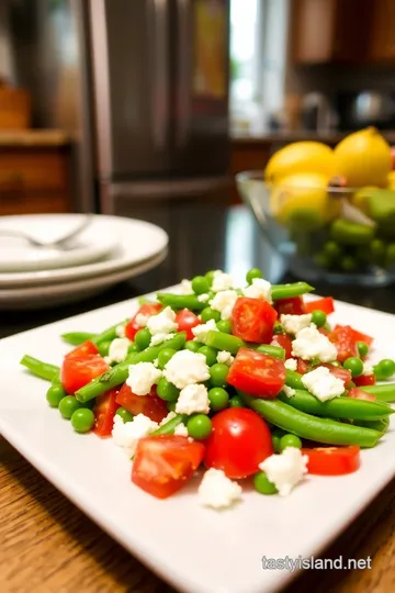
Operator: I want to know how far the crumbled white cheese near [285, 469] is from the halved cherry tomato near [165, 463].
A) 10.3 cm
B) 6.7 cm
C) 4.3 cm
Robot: C)
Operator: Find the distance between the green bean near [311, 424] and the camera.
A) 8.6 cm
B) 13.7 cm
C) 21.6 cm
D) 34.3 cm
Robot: D)
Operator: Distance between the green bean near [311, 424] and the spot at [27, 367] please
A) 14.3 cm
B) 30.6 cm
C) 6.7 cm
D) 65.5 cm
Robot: A)
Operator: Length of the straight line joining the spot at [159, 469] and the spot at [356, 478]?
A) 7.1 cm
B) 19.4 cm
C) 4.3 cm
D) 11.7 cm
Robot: A)
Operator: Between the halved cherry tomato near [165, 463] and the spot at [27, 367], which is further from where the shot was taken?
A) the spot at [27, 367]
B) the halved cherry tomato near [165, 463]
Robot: A)
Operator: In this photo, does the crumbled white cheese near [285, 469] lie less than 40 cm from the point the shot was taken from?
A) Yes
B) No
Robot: A)
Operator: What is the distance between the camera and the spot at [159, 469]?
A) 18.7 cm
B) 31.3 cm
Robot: B)
